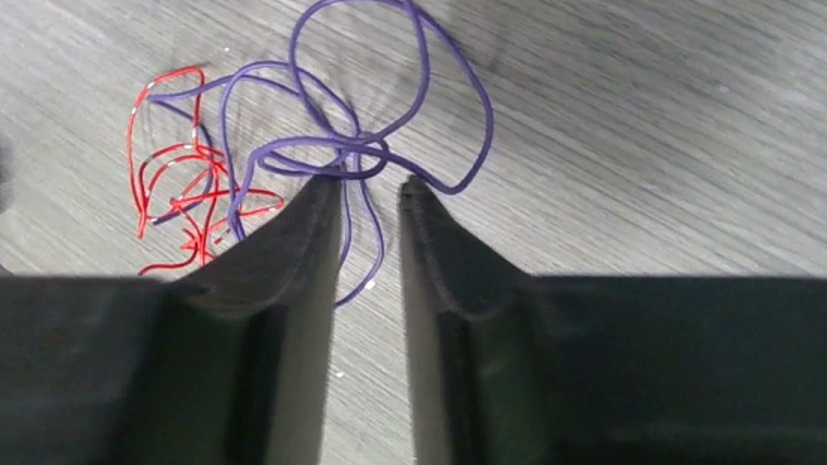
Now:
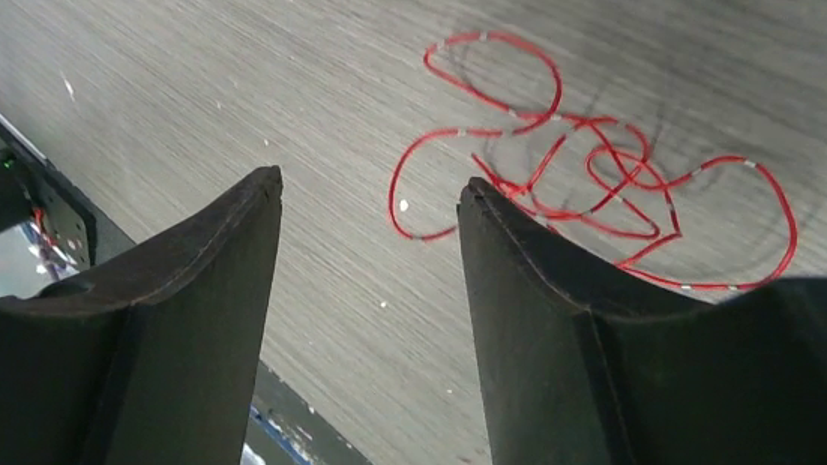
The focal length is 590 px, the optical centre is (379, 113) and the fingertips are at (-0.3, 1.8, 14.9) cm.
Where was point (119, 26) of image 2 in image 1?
out of view
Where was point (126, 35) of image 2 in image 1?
[1, 63]
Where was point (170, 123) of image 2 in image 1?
[67, 168]
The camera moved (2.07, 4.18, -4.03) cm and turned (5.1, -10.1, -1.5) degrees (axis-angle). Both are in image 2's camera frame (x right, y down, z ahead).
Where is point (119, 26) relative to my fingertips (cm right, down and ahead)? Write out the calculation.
Match in image 1: out of view, so can't triangulate
Depth ≈ 32.7 cm
Right of the camera = (x − centre x) × depth ÷ focal length = (119 − 379) × 32.7 ÷ 590 = -14.4 cm
Down from the camera = (y − centre y) × depth ÷ focal length = (26 − 113) × 32.7 ÷ 590 = -4.8 cm
Offset = (right, down, depth) − fingertips = (-14.4, -4.8, 32.7) − (-0.3, 1.8, 14.9) = (-14.1, -6.6, 17.8) cm
Would closing now pinch that exact spot? no
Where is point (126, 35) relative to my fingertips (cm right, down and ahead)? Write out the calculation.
Match in image 1: (1, 63)
Lens distortion: small
Corrected for the turn = (1, 63) rotated by (-5.1, 10.1, 1.5) degrees = (136, 110)
Parallax in y = 110 − 35 = 75 px
Pixels from centre = 110 − 113 = -3 px
Depth = (focal length × move down − pixels from centre × move ahead) ÷ parallax = (590 × 4.18 − (-3) × (-4.03)) ÷ 75 = (2466.2 − 12.09) ÷ 75 = 2454.11 ÷ 75 = 32.7 cm
Right of the camera = (x − centre x) × depth ÷ focal length = (126 − 379) × 32.7 ÷ 590 = -14.0 cm
Down from the camera = (y − centre y) × depth ÷ focal length = (35 − 113) × 32.7 ÷ 590 = -4.3 cm
Offset = (right, down, depth) − fingertips = (-14.0, -4.3, 32.7) − (-0.3, 1.8, 14.9) = (-13.7, -6.1, 17.8) cm
Would closing now pinch that exact spot? no
